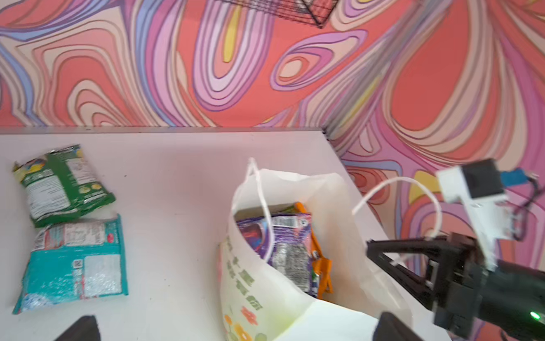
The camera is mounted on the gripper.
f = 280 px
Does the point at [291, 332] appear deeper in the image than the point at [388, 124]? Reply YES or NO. NO
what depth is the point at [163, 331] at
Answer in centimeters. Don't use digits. forty-two centimetres
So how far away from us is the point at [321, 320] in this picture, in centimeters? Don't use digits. twenty-nine centimetres
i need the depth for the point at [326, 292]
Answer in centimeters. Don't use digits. forty-one centimetres
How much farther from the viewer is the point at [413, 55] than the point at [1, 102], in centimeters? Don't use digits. thirty-three centimetres
